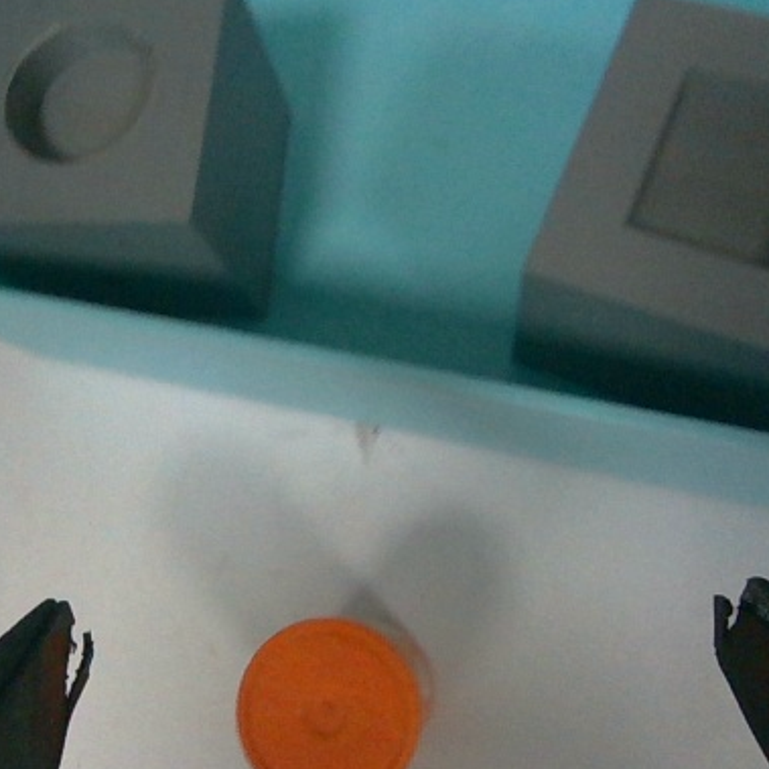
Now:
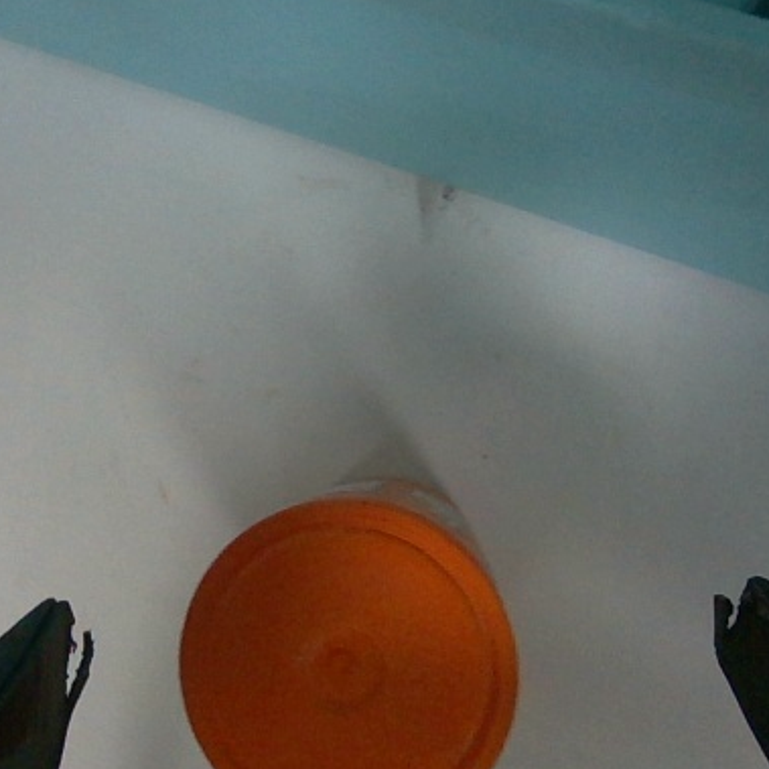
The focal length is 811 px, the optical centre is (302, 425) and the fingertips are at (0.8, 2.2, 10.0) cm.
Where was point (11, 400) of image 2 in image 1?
[104, 597]
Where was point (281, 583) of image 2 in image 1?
[287, 671]
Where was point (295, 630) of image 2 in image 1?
[298, 695]
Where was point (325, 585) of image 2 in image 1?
[313, 668]
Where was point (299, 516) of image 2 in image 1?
[293, 631]
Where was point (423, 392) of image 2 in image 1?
[377, 561]
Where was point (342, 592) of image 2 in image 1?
[323, 671]
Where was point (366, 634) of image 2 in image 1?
[338, 693]
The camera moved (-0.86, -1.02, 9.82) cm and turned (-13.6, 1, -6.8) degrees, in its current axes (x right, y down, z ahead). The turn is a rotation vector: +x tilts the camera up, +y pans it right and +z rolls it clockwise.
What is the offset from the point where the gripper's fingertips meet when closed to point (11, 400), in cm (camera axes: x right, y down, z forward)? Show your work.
Same point in image 1: (104, 597)
Lens distortion: small
With the camera's turn undone = (104, 597) rotated by (13.6, -1, 6.8) degrees = (85, 378)
Disparity in x = 85 - 11 = 74 px
Pixels from centre = 85 - 302 = -217 px
Depth = (focal length * move right - pixels from centre * move ahead) / disparity = (811 * (-0.86) - (-217) * 9.82) / 74 = (-697.46 - (-2130.94)) / 74 = 1433.48 / 74 = 19.4 cm
Right of the camera = (x - centre x) * depth / focal length = (11 - 302) * 19.4 / 811 = -7.0 cm
Down from the camera = (y - centre y) * depth / focal length = (400 - 425) * 19.4 / 811 = -0.6 cm
Offset = (right, down, depth) - fingertips = (-7.0, -0.6, 19.4) - (0.8, 2.2, 10.0) = (-7.8, -2.8, 9.4) cm
Would the fingertips close on that exact spot? no
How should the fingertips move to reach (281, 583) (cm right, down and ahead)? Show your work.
Same point in image 1: (287, 671)
Lens distortion: small
With the camera's turn undone = (287, 671) rotated by (13.6, -1, 6.8) degrees = (257, 468)
Disparity in y = 468 - 583 = -115 px
Pixels from centre = 468 - 425 = 43 px
Depth = (focal length * move down - pixels from centre * move ahead) / disparity = (811 * (-1.02) - 43 * 9.82) / (-115) = (-827.22 - 422.26) / (-115) = -1249.48 / (-115) = 10.9 cm
Right of the camera = (x - centre x) * depth / focal length = (281 - 302) * 10.9 / 811 = -0.3 cm
Down from the camera = (y - centre y) * depth / focal length = (583 - 425) * 10.9 / 811 = 2.1 cm
Offset = (right, down, depth) - fingertips = (-0.3, 2.1, 10.9) - (0.8, 2.2, 10.0) = (-1.1, -0.1, 0.9) cm
Would the fingertips close on that exact spot? maybe
